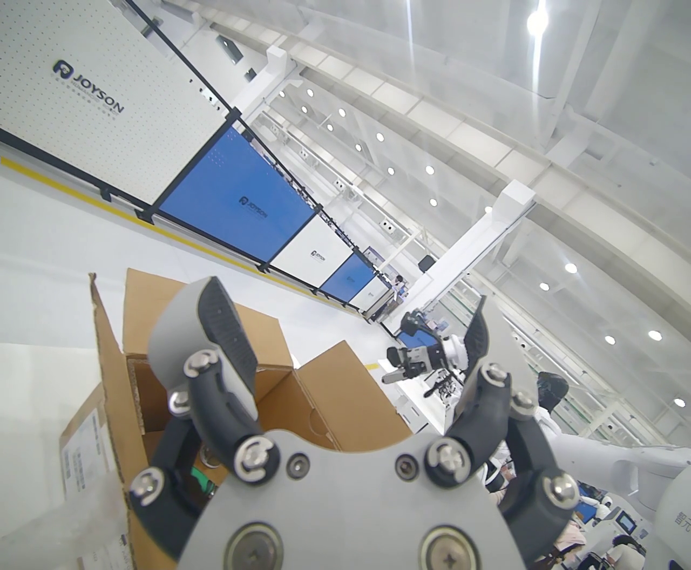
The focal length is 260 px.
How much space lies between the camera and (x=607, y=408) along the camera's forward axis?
5909mm

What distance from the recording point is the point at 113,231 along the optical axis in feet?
5.302

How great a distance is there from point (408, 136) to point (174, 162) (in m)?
5.841

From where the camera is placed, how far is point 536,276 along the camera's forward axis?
6.665m

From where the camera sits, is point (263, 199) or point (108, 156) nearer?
point (108, 156)

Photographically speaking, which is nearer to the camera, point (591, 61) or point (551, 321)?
point (591, 61)

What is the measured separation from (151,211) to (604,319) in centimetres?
881.2

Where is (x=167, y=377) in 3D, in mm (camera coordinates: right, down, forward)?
(-61, 30, 82)

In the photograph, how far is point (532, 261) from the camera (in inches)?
252.29

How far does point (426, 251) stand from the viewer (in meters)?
7.488

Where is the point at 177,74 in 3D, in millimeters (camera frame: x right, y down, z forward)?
(-1134, -1362, 1563)

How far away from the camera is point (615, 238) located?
4.177m

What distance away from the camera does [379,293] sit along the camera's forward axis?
6.112 m

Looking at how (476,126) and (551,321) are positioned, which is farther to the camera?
(551,321)

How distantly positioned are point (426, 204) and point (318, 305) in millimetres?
5033

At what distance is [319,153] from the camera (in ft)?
25.138

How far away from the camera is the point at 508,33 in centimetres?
369.1

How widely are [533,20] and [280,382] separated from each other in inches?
222.86

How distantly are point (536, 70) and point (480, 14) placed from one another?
127.6 centimetres

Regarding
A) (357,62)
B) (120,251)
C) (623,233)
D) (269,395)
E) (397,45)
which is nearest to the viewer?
(269,395)

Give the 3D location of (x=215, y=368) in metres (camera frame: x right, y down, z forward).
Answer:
(-0.043, 0.026, 0.080)

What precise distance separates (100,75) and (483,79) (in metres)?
5.633

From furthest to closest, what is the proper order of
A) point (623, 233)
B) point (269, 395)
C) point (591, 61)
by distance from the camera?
1. point (623, 233)
2. point (591, 61)
3. point (269, 395)
